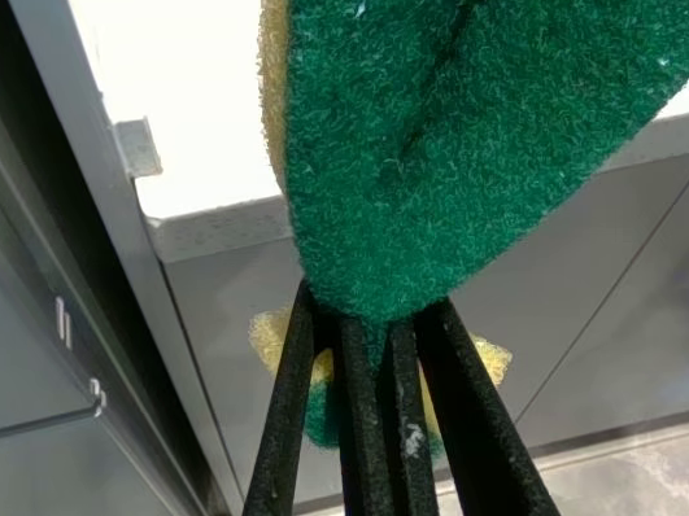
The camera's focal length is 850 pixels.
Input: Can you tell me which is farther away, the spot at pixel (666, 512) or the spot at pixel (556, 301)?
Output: The spot at pixel (666, 512) is further away.
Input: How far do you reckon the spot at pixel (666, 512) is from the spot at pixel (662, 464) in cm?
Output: It's about 6.5 centimeters.
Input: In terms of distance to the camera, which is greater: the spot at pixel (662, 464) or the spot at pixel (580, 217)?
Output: The farther one is the spot at pixel (662, 464).
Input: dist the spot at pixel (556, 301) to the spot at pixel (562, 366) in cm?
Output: The distance is about 17.4 centimeters.
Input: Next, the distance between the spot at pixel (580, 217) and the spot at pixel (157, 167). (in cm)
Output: My estimate is 27.5 centimeters.
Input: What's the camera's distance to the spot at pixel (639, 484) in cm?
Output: It's 113.5 centimeters away.
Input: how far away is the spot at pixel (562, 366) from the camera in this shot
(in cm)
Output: About 81.3 centimeters from the camera.
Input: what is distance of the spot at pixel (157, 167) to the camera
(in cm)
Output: Estimated at 38.2 centimeters.
